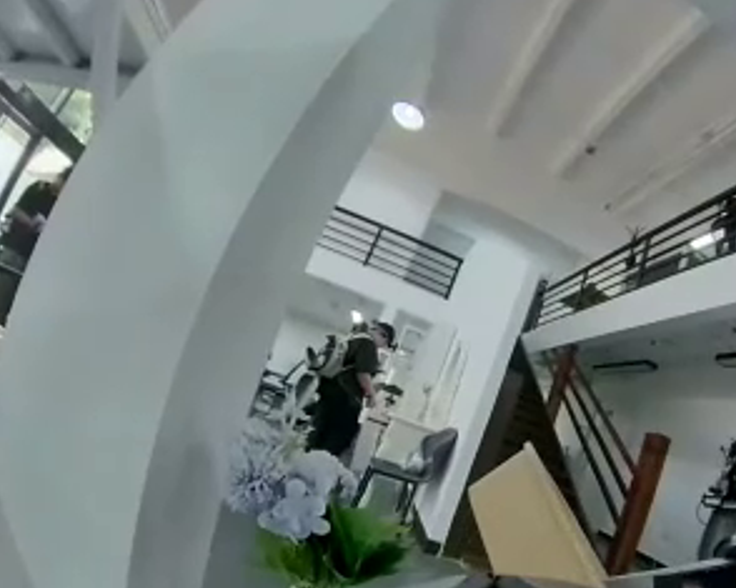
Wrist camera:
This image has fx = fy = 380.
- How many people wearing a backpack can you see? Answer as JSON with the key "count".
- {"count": 1}
- Say whether the spot located at x=531, y=516 sits closer to the lens than pixel x=599, y=201 does. True or false?
- true
- Could you check if pixel x=146, y=341 is closer to the camera than 0.79 m? True or false?
- true
- How far is pixel x=577, y=401 to pixel x=642, y=101?
- 4.01 m
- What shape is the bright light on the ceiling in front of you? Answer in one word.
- round
- Pixel x=411, y=283 closer than pixel x=194, y=539? True or false?
- false
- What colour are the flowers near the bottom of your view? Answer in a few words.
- pale bluish purple
